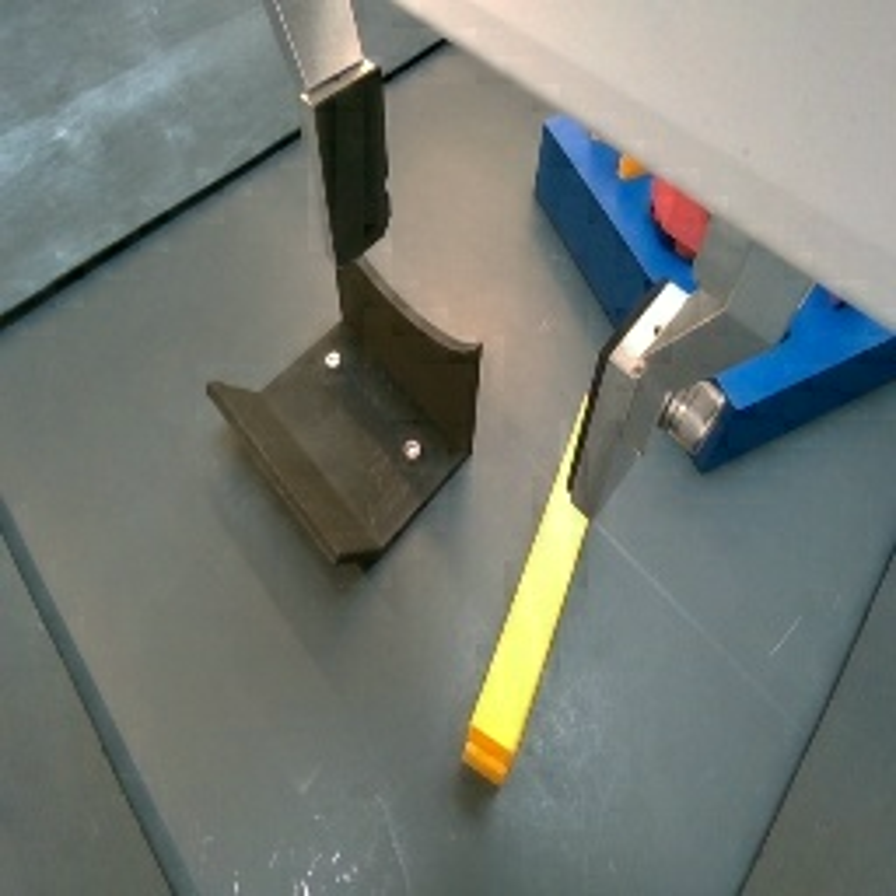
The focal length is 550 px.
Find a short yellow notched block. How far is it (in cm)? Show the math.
Position in the image: (495, 729)
Edges: (514, 591), (560, 606)
Size in pixels = sqrt((560 - 514)**2 + (606 - 591)**2) = 48 px
True size ~ 2.1 cm
Distance from the camera = focal length * true size / size in pixels = 550 * 2.1 / 48 = 24.1 cm
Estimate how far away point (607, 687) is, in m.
0.283
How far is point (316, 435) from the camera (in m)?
0.340
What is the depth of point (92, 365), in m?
0.370
